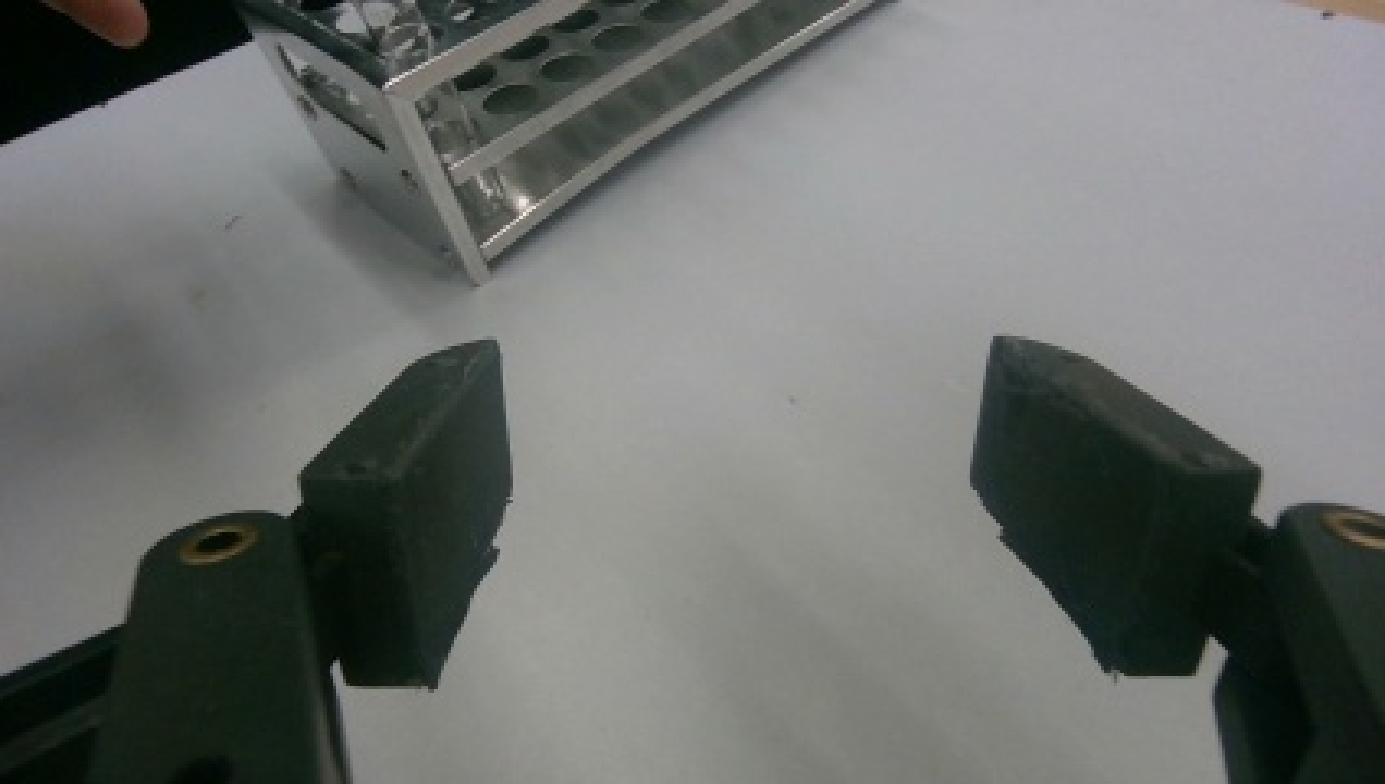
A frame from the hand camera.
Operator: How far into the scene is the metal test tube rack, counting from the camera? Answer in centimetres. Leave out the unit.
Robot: 21.1
